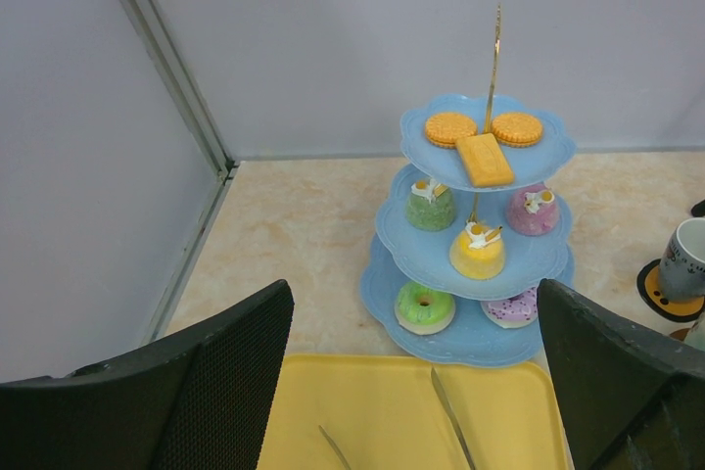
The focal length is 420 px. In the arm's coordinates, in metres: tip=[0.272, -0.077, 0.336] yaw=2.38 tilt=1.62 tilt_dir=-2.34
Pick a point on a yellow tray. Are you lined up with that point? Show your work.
Yellow tray: at (365, 396)
Spot straight below the gripper: below the picture
Gap right in the picture ≈ -0.062 m
Gap up in the picture ≈ 0.091 m
Picture right, in the arm's axes = (cos(yaw), sin(yaw)) = (cos(2.38), sin(2.38)) = (-0.724, 0.690)
Picture up, in the arm's axes = (-sin(yaw), cos(yaw)) = (-0.690, -0.724)
Move = gap right × picture right + gap up × picture up = -0.062 × (-0.724, 0.690) + 0.091 × (-0.690, -0.724) = (-0.018, -0.109) m
New position = tip + move = (0.272, -0.077) + (-0.018, -0.109) = (0.254, -0.186) m
Length of the move = √((-0.018)² + (-0.109)²) = 0.110 m
Lined up (within 0.02 m)? 0.110 ≥ 0.02, so no
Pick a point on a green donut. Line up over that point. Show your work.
Green donut: at (426, 305)
Spot straight below the gripper: below the picture
Gap right in the picture ≈ 0.004 m
Gap up in the picture ≈ 0.179 m
Picture right, in the arm's axes = (cos(yaw), sin(yaw)) = (cos(2.38), sin(2.38)) = (-0.724, 0.690)
Picture up, in the arm's axes = (-sin(yaw), cos(yaw)) = (-0.690, -0.724)
Move = gap right × picture right + gap up × picture up = 0.004 × (-0.724, 0.690) + 0.179 × (-0.690, -0.724) = (-0.126, -0.127) m
New position = tip + move = (0.272, -0.077) + (-0.126, -0.127) = (0.146, -0.204) m
Length of the move = √((-0.126)² + (-0.127)²) = 0.179 m
Lined up to begin with (within 0.02 m)? 0.179 ≥ 0.02, so no
